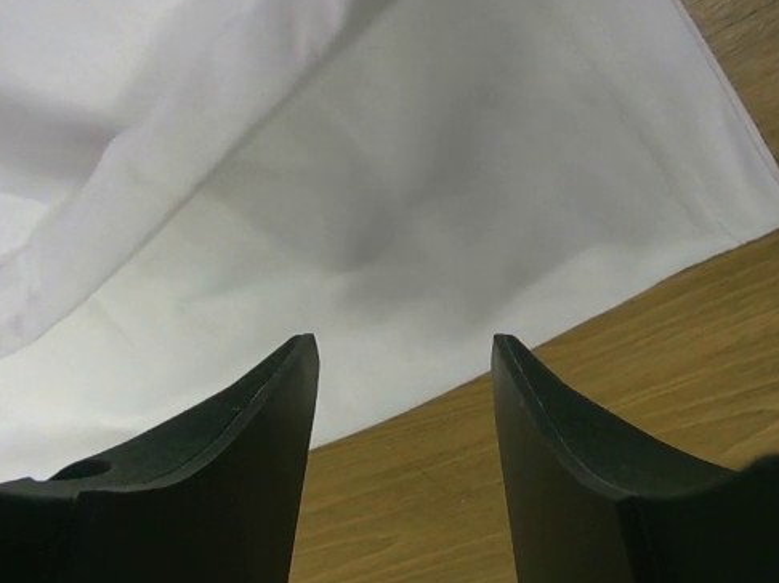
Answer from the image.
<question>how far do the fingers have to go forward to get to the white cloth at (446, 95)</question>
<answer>38 mm.</answer>
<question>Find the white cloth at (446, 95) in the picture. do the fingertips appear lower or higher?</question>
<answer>Lower.</answer>
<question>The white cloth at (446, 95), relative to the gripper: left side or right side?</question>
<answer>Right.</answer>
